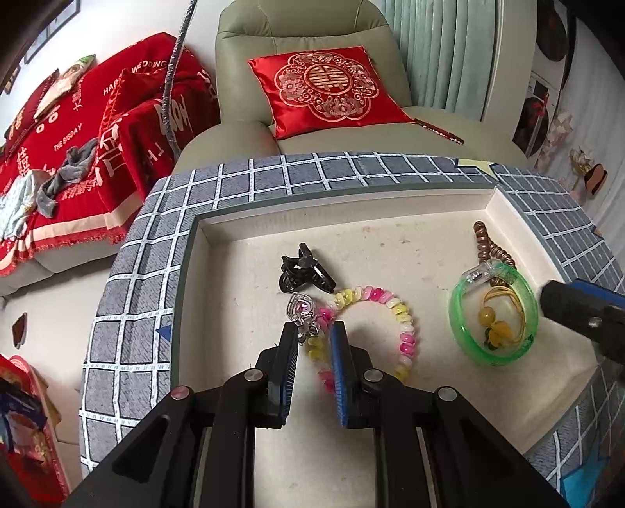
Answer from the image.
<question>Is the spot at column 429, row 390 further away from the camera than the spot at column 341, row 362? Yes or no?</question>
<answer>Yes</answer>
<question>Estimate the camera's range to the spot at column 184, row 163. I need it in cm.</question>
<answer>It's about 39.8 centimetres away.</answer>
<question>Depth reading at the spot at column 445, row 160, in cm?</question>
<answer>Roughly 28.4 centimetres from the viewpoint.</answer>
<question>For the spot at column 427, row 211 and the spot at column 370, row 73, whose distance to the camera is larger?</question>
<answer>The spot at column 370, row 73 is the more distant one.</answer>
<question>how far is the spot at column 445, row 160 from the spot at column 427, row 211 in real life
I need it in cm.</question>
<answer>I get 15.4 centimetres.</answer>
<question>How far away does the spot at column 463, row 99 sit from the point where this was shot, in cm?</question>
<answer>I'd estimate 62.6 centimetres.</answer>
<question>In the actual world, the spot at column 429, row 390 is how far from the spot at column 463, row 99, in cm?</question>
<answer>Around 101.5 centimetres.</answer>
